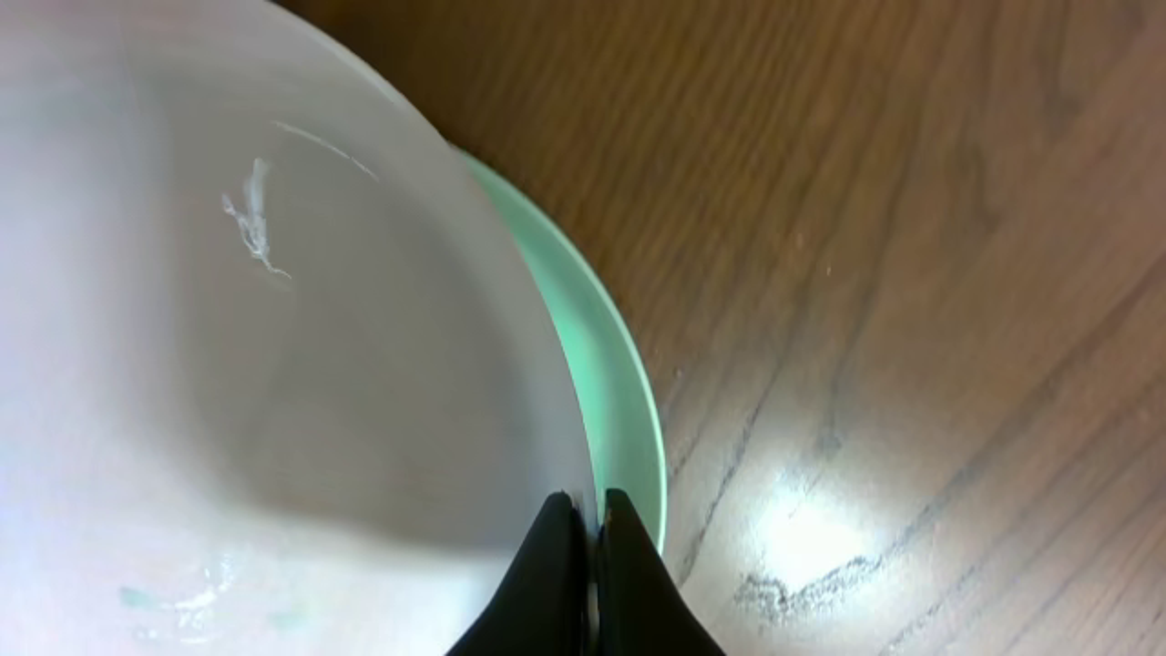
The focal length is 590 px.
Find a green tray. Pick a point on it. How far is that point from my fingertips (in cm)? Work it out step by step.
Where the fingertips would meet: pixel (576, 542), depth ≈ 9.5 cm
Green tray: pixel (613, 390), depth ≈ 15.4 cm
Forward = object depth - fingertip depth = 15.4 - 9.5 = 5.9 cm
Right of the fingertips ≈ 0.9 cm
Down from the fingertips ≈ -1.8 cm
Total distance = √(forward² + right² + down²) = √(5.9² + 0.9² + (-1.8)²) = 6.2 cm
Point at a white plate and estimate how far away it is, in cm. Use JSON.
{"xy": [192, 343], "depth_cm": 13.2}
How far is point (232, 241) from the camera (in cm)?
12.7
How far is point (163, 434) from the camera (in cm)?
13.4
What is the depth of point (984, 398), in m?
0.17
